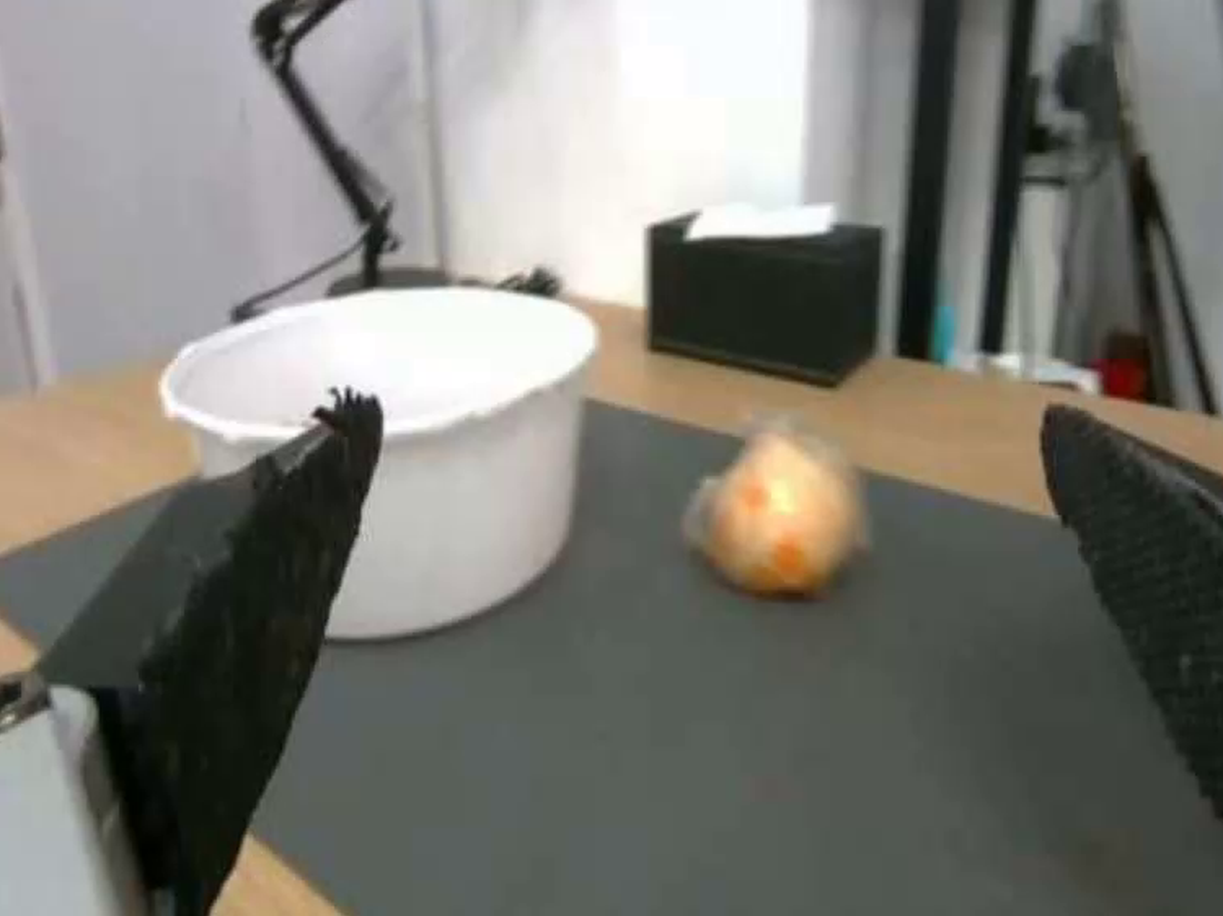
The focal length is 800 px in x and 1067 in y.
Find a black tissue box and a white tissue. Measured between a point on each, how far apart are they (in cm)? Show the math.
Black tissue box: at (775, 307), depth ≈ 70.4 cm
White tissue: at (731, 217), depth ≈ 74.6 cm
Offset in the image plane ≈ 7.6 cm
Depth offset = 74.6 − 70.4 = 4.2 cm
Distance = √(offset in the image plane² + depth offset²) = √(7.6² + 4.2²) = 8.7 cm
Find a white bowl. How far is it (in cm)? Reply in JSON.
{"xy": [470, 372], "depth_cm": 54.6}
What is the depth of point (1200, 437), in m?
0.630
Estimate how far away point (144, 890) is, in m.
0.076
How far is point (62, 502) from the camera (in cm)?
55.3
